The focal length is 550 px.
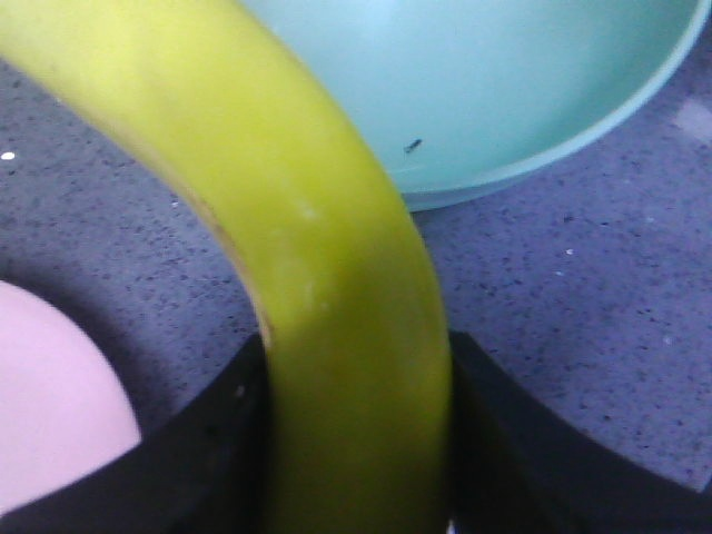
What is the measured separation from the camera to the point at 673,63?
0.503 ft

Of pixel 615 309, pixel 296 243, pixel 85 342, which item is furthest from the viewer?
pixel 615 309

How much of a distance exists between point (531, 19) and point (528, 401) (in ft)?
0.672

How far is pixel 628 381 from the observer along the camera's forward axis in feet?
0.739

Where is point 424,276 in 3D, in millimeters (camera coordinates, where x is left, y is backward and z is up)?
(-12, -95, -5)

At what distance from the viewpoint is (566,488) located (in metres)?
0.064

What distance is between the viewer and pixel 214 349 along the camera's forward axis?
0.228m

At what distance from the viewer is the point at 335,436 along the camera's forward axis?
0.074 meters

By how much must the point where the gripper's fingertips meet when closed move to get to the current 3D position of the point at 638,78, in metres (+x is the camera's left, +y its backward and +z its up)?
(-0.082, -0.045, 0.081)

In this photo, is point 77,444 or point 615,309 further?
point 615,309

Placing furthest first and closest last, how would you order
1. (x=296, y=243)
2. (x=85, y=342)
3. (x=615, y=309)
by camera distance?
(x=615, y=309)
(x=85, y=342)
(x=296, y=243)

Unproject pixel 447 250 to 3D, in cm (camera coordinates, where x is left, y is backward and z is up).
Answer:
(-4.0, -23.9, -0.3)

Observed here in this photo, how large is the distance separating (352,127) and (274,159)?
1.7cm

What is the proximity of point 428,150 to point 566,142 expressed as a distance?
9.6cm

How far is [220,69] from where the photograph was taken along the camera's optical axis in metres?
0.088

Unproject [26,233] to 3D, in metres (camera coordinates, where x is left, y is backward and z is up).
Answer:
(0.144, -0.241, 0.005)

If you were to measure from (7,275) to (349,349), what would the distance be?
0.209 meters

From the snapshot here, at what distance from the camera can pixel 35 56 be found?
9.4 cm

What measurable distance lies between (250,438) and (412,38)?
0.217 metres

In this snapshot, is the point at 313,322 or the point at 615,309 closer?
the point at 313,322

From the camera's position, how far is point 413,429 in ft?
0.248

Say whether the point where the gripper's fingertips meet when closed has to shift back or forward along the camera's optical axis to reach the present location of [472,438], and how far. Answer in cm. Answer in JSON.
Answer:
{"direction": "back", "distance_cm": 2.8}

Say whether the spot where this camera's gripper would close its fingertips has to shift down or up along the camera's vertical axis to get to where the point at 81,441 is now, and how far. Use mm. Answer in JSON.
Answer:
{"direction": "down", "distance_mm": 41}

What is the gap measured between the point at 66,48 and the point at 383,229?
6.0 cm

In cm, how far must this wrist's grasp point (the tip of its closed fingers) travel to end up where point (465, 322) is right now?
12.4

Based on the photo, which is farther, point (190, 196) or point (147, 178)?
point (147, 178)

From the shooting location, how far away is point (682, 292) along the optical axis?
0.770 ft
